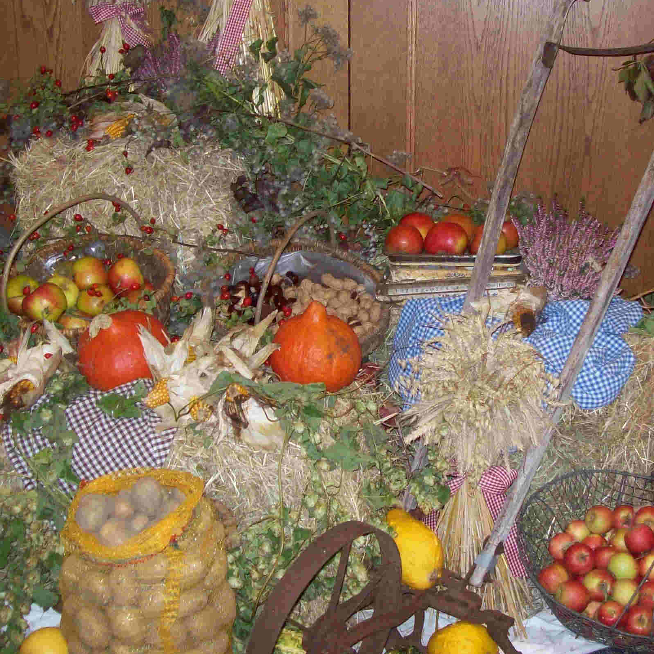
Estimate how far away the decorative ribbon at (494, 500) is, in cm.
242.0
